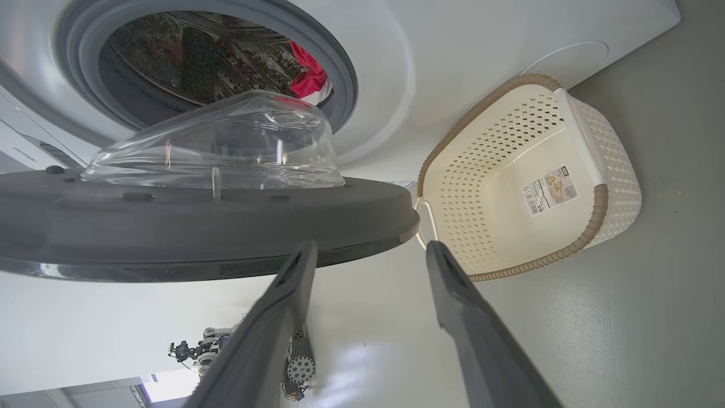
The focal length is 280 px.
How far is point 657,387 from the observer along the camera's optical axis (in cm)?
33.5

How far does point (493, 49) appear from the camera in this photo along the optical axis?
280 millimetres

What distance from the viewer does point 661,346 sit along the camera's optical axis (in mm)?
334

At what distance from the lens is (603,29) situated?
10.13 inches

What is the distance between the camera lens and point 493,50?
0.28 metres

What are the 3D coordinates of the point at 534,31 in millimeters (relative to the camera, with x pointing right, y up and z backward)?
(168, 188, -259)

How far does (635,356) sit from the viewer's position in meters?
0.36

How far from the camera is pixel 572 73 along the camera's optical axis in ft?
1.05

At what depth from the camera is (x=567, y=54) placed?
0.949 ft

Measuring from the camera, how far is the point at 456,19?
9.53 inches
